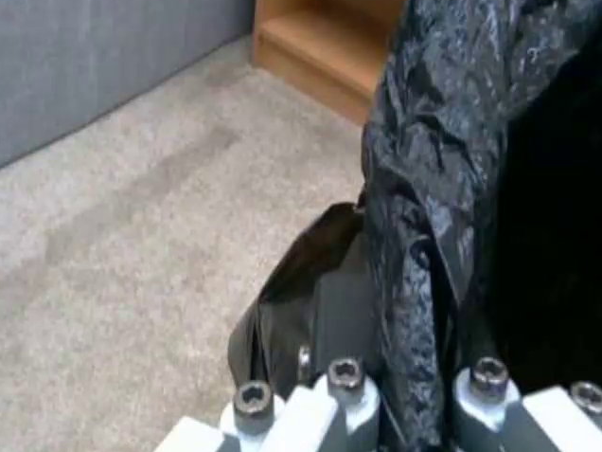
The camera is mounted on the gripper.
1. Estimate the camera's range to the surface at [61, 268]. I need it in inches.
22.3in
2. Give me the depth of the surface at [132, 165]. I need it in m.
0.711m
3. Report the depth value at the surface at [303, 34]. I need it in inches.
38.5in
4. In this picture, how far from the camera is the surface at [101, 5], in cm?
71.0cm
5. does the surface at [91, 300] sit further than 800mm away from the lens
no
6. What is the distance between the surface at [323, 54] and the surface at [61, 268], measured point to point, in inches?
22.8in
